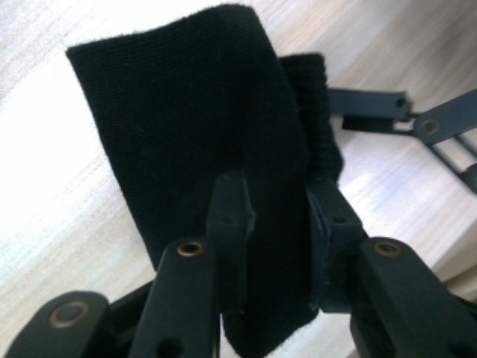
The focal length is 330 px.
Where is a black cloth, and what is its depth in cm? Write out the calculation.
Location: (192, 95)
Opposite edges: (180, 20), (300, 325)
Size in the image = √((300 - 180)² + (325 - 20)²) = 328 px
Real size ≈ 8.8 cm
Distance from the camera = focal length × real size / size in the image = 330 × 8.8 / 328 = 8.9 cm
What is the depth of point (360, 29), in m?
0.141
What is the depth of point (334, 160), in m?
0.097
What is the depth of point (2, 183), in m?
0.119
